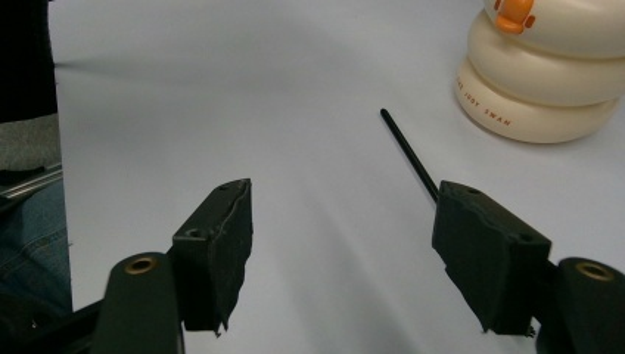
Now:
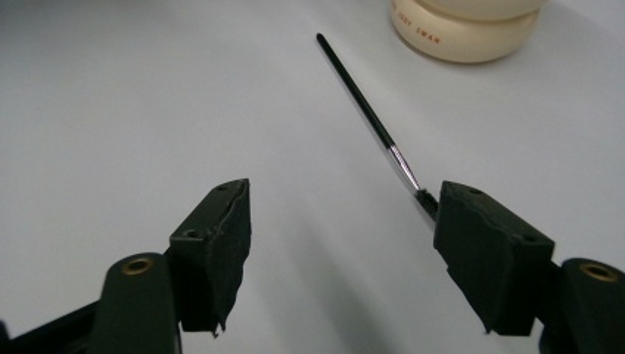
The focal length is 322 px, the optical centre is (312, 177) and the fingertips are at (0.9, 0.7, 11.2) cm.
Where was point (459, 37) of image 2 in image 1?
[528, 118]
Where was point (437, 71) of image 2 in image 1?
[505, 149]
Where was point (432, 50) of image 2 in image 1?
[502, 130]
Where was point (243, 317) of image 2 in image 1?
out of view
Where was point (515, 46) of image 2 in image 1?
[587, 131]
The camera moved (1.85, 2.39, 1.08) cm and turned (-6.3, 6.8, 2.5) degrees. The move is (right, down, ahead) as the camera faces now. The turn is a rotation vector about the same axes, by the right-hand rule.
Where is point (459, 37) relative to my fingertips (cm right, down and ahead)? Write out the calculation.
In image 1: (528, 118)
Lens distortion: small
With the camera's turn undone = (528, 118) rotated by (6.3, -6.8, -2.5) degrees = (478, 78)
Shift in y = 78 − 37 = 41 px
Pixels from centre = 78 − 177 = -99 px
Depth = (focal length × move down − pixels from centre × move ahead) ÷ shift = (322 × 2.39 − (-99) × 1.08) ÷ 41 = (769.58 − (-106.92)) ÷ 41 = 876.5 ÷ 41 = 21.4 cm
Right of the camera ≈ 9.9 cm
Down from the camera ≈ -9.4 cm
Offset = (right, down, depth) − fingertips = (9.9, -9.4, 21.4) − (0.9, 0.7, 11.2) = (9.0, -10.1, 10.2) cm
Would the fingertips close on that exact spot? no
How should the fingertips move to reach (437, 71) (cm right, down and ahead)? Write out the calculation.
In image 1: (505, 149)
Lens distortion: small
With the camera's turn undone = (505, 149) rotated by (6.3, -6.8, -2.5) degrees = (457, 108)
Shift in y = 108 − 71 = 37 px
Pixels from centre = 108 − 177 = -69 px
Depth = (focal length × move down − pixels from centre × move ahead) ÷ shift = (322 × 2.39 − (-69) × 1.08) ÷ 37 = (769.58 − (-74.52)) ÷ 37 = 844.1 ÷ 37 = 22.8 cm
Right of the camera = (x − centre x) × depth ÷ focal length = (437 − 312) × 22.8 ÷ 322 = 8.9 cm
Down from the camera = (y − centre y) × depth ÷ focal length = (71 − 177) × 22.8 ÷ 322 = -7.5 cm
Offset = (right, down, depth) − fingertips = (8.9, -7.5, 22.8) − (0.9, 0.7, 11.2) = (8.0, -8.2, 11.6) cm
Would the fingertips close on that exact spot? no
